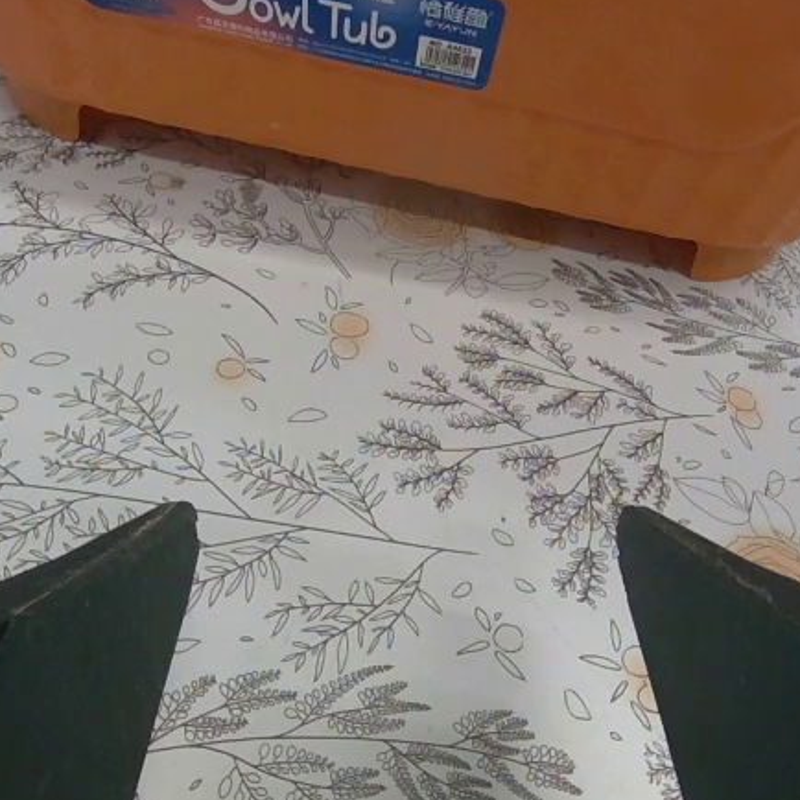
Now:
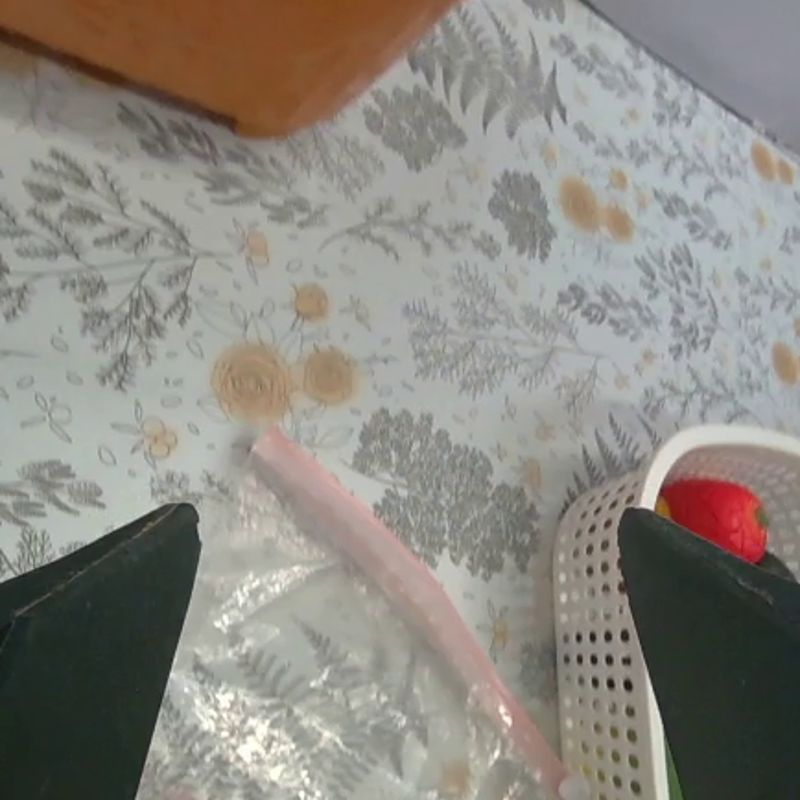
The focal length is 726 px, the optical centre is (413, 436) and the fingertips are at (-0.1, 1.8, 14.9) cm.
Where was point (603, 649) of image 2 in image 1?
out of view
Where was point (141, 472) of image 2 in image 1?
[629, 736]
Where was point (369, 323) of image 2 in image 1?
out of view
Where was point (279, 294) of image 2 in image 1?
[786, 463]
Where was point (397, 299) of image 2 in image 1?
out of view
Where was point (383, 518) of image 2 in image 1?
out of view
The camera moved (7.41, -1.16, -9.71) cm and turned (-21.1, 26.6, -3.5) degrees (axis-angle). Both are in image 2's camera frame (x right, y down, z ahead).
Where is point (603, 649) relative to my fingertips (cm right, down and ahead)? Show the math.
Same point in image 1: out of view, so can't triangulate
Estimated depth ≈ 36.9 cm
Right of the camera ≈ 9.8 cm
Down from the camera ≈ 10.9 cm
Offset = (right, down, depth) − fingertips = (9.8, 10.9, 36.9) − (-0.1, 1.8, 14.9) = (9.9, 9.1, 22.0) cm
If I closed now, would that point be between the fingertips? no
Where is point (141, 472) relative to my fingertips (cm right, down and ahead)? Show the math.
Same point in image 1: (629, 736)
Lens distortion: small
With the camera's turn undone = (629, 736) rotated by (21.1, -26.6, 3.5) degrees = (269, 447)
Disparity in x = 269 − 141 = 128 px
Pixels from centre = 269 − 413 = -144 px
Depth = (focal length × move right − pixels from centre × move ahead) / disparity = (726 × 7.41 − (-144) × (-9.71)) / 128 = (5379.66 − 1398.24) / 128 = 3981.42 / 128 = 31.1 cm
Right of the camera = (x − centre x) × depth / focal length = (141 − 413) × 31.1 / 726 = -11.7 cm
Down from the camera = (y − centre y) × depth / focal length = (472 − 436) × 31.1 / 726 = 1.5 cm
Offset = (right, down, depth) − fingertips = (-11.7, 1.5, 31.1) − (-0.1, 1.8, 14.9) = (-11.6, -0.3, 16.2) cm
If I closed now, would that point be between the fingertips? no
